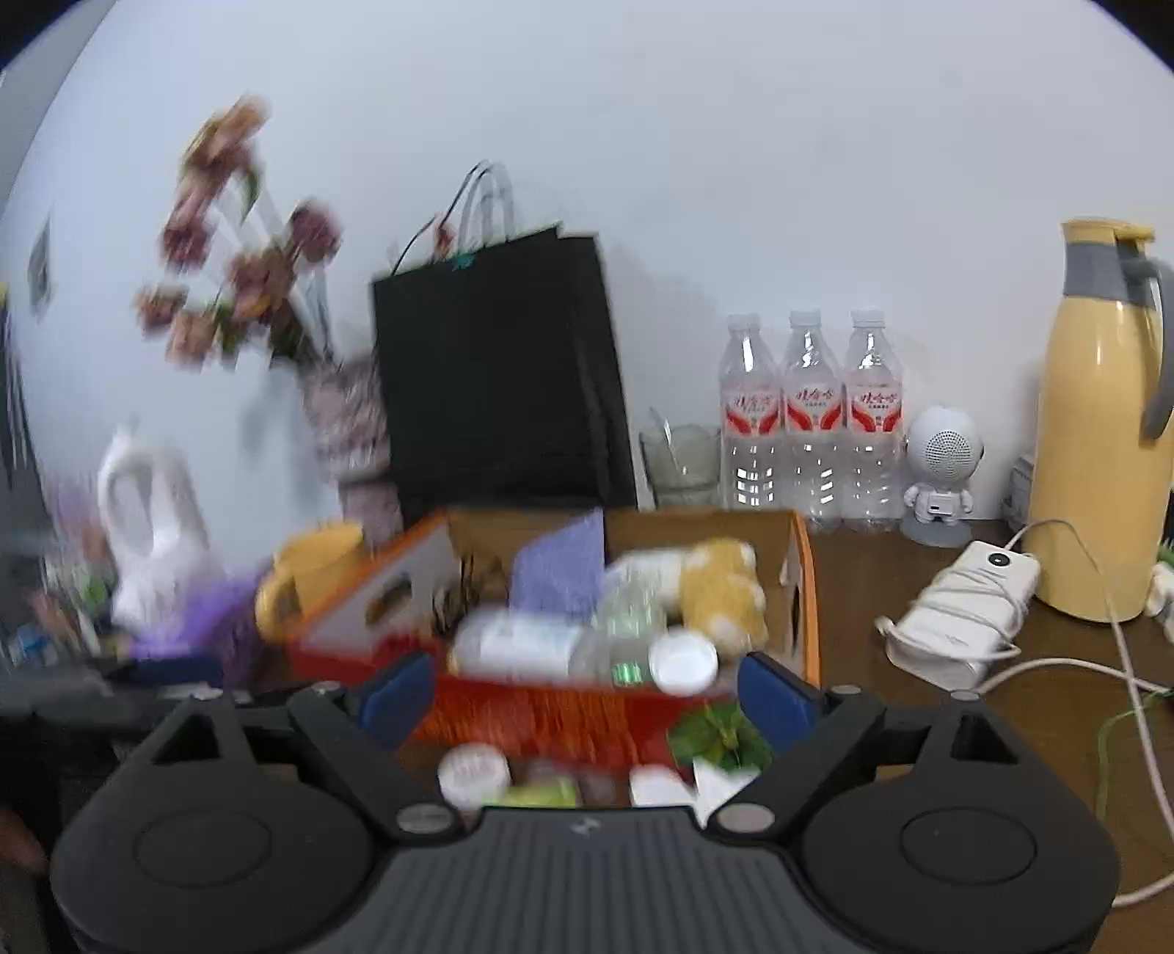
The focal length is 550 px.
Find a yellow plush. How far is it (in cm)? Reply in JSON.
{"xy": [723, 601], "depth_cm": 34.9}
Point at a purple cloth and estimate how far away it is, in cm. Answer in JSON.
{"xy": [560, 568], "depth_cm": 45.4}
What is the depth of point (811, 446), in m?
0.506
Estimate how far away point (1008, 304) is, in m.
0.409
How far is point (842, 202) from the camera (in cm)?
43.5
